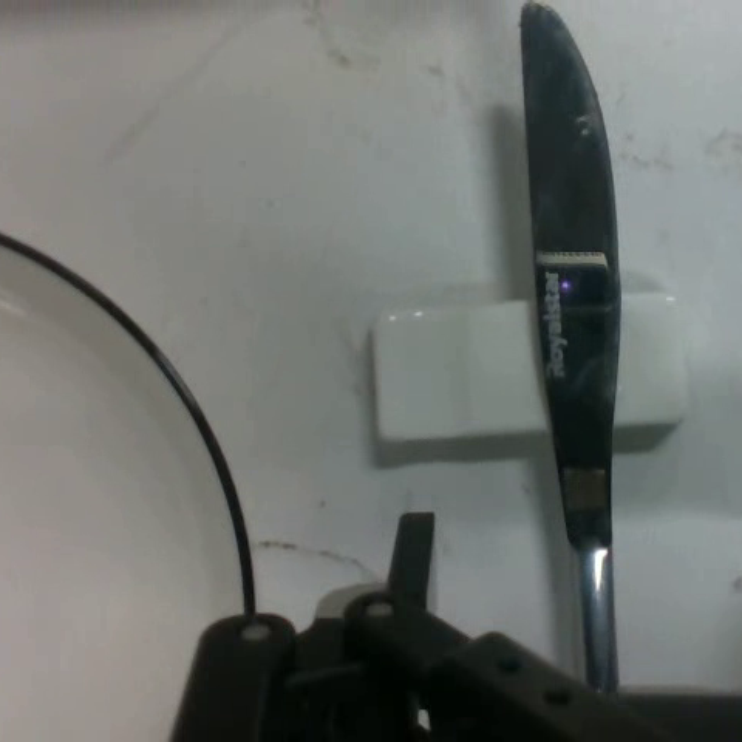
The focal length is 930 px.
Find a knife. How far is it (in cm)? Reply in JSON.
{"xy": [574, 296], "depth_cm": 19.8}
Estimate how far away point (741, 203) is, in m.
0.221
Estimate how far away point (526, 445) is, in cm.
22.0
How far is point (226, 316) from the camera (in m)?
0.222
